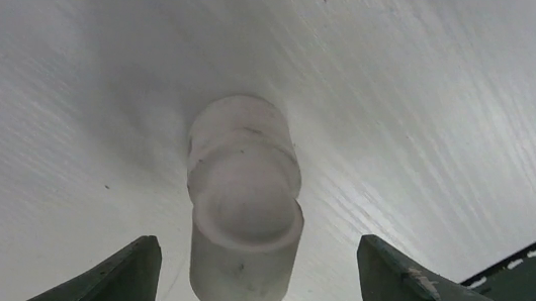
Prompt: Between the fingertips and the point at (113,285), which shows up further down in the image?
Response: the point at (113,285)

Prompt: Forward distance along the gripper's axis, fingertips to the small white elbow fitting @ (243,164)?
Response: about 1.0 cm

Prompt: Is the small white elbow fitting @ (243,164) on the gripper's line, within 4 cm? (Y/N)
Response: Y

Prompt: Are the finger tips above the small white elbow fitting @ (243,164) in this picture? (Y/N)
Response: N

